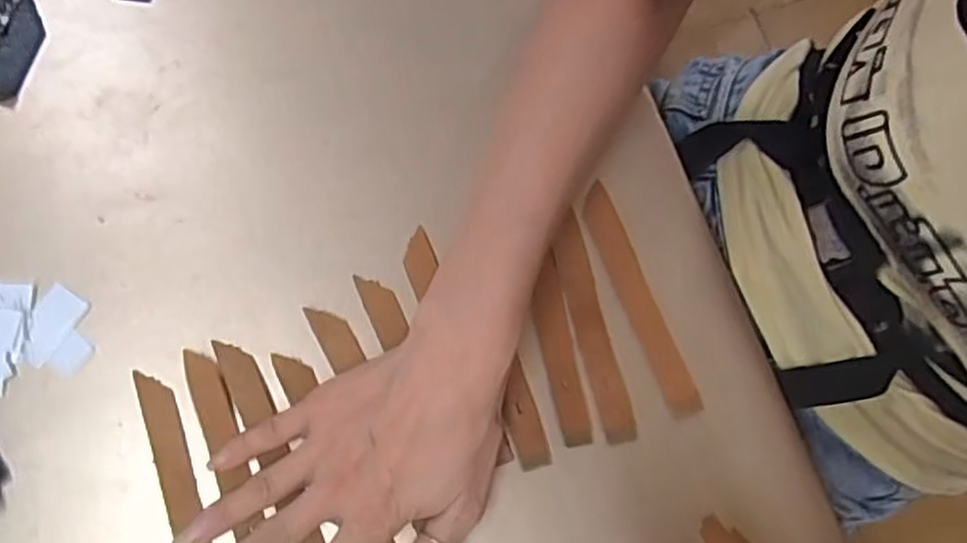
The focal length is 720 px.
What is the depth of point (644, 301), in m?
0.372
